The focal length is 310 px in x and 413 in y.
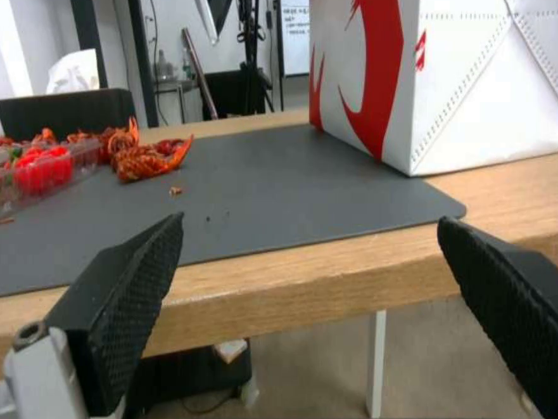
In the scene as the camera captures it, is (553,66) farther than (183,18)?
No

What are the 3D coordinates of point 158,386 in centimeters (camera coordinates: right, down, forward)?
(-45.3, 50.2, 115.9)

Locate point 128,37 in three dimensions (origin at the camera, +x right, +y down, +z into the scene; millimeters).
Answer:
(-568, -487, 1166)

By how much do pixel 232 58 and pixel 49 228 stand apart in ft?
8.96

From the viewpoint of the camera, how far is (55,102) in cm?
63.8

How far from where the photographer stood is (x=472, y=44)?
24.8 centimetres

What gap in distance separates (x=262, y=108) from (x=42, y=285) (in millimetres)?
2125

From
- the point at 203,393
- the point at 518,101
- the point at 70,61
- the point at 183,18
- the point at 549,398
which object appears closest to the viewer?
the point at 549,398

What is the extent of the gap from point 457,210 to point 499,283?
0.427ft

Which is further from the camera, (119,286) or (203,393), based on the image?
(203,393)

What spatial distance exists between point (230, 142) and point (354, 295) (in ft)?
1.21

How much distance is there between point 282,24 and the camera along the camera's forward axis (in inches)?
97.78

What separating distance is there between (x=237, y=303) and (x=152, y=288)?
0.225 ft

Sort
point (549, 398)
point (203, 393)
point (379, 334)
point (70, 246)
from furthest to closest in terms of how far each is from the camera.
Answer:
point (203, 393) → point (379, 334) → point (70, 246) → point (549, 398)

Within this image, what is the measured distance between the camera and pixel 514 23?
25.4 cm

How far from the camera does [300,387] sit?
1.19 meters

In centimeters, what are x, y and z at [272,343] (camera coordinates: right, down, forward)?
(-3.1, 45.3, 138.0)

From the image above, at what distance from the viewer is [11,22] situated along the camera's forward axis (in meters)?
0.67

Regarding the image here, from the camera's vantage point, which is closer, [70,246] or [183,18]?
[70,246]

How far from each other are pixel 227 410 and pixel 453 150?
1.10 m

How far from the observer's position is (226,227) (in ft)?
0.73

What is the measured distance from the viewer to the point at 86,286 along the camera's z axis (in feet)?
0.26

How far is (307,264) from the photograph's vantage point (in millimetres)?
172
